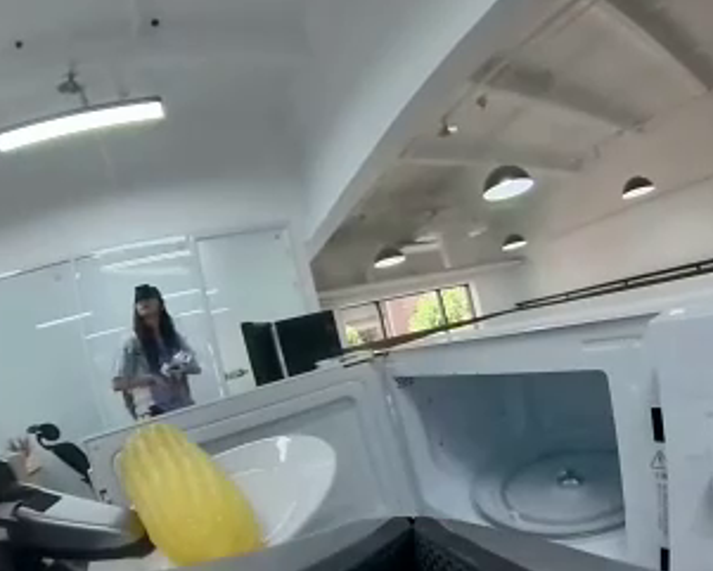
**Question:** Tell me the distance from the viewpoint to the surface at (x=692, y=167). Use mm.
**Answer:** 3556 millimetres

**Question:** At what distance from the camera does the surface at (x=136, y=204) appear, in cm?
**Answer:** 326.8 centimetres

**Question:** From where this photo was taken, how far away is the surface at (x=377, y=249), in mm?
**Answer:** 5313 millimetres

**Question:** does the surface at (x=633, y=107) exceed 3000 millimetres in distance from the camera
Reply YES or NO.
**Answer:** YES

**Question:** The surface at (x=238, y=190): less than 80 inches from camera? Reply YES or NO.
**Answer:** NO

